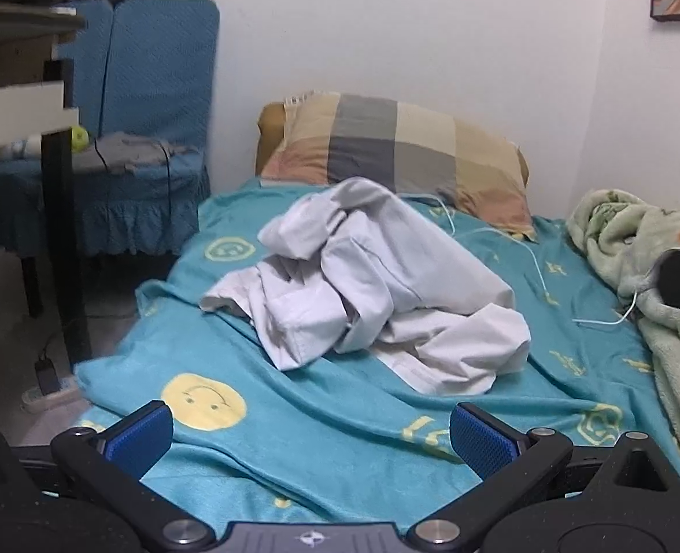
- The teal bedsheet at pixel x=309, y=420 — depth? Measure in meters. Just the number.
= 0.332
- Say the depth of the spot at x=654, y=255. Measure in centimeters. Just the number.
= 60.2
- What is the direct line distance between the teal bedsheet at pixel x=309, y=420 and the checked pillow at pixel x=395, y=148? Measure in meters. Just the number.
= 0.914
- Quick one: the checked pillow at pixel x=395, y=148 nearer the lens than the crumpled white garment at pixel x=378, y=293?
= No
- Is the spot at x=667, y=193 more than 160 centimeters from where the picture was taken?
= No
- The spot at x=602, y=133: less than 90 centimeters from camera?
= No
